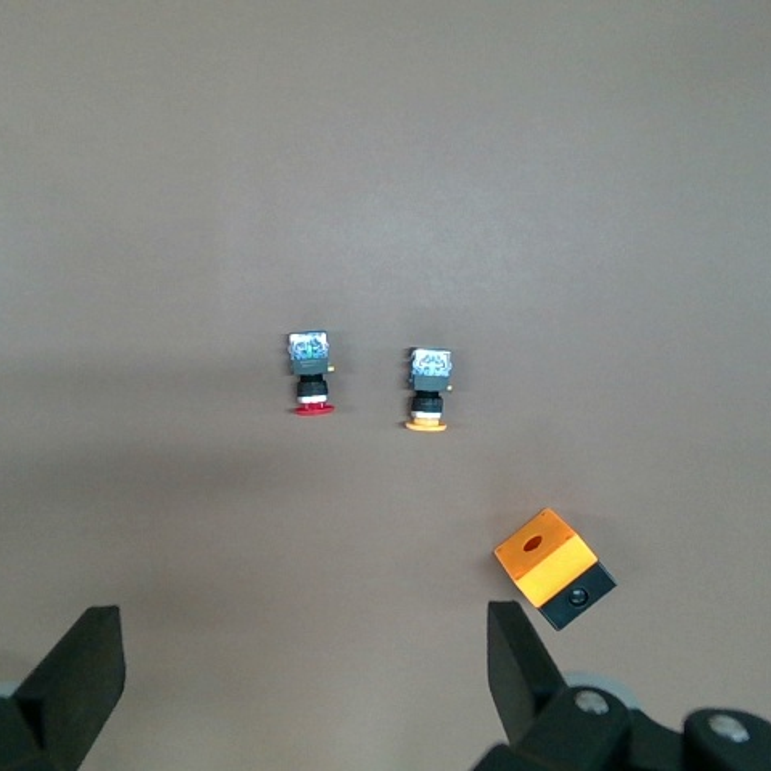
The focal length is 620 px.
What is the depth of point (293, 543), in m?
0.620
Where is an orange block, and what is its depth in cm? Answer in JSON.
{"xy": [543, 554], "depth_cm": 56.1}
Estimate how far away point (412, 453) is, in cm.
61.0
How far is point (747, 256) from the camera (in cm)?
59.0
